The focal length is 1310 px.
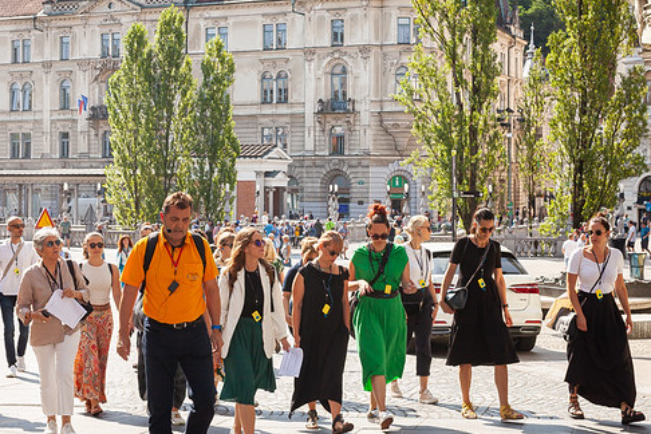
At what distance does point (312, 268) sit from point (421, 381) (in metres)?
2.71

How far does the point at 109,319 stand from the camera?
1260cm

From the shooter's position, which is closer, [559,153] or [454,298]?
[454,298]

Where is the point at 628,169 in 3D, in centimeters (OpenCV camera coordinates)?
(829, -130, 3586)

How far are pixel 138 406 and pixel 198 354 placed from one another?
4427 mm

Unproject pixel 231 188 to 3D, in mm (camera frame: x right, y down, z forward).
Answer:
(-4486, -1365, 62491)

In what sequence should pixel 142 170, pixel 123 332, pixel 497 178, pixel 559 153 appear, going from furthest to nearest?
pixel 142 170
pixel 497 178
pixel 559 153
pixel 123 332

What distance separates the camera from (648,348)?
62.4ft

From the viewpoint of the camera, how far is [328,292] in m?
11.2

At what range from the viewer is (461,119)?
43.2m

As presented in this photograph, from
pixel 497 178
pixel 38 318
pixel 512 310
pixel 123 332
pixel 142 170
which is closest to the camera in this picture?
pixel 123 332

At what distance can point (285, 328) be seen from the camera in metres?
10.3

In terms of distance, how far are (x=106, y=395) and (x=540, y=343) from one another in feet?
27.5

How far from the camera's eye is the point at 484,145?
45259 mm

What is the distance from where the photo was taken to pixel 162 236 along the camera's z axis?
884 centimetres

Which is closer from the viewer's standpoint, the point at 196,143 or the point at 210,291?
the point at 210,291

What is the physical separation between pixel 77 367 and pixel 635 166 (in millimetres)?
26582

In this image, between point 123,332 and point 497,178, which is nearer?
point 123,332

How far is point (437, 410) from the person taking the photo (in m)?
12.6

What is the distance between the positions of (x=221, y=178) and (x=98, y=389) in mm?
48801

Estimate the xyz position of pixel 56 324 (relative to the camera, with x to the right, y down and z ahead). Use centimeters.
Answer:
(-227, 91, 1108)

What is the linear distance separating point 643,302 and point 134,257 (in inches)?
647

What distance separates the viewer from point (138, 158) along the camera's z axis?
59.7 m
